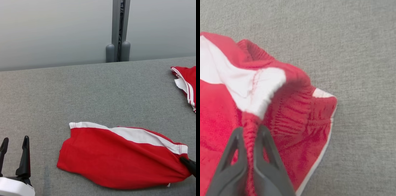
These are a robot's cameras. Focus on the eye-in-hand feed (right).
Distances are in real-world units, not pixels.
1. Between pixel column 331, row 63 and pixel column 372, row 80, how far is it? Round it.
0.03 meters
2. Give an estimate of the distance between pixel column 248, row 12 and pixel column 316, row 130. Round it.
0.15 meters
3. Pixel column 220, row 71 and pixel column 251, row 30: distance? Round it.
0.10 meters
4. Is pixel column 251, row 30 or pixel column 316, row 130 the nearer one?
pixel column 316, row 130
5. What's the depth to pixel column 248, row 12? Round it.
0.24 meters
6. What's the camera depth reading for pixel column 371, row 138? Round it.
0.15 meters
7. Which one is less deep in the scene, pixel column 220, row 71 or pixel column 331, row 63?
pixel column 220, row 71
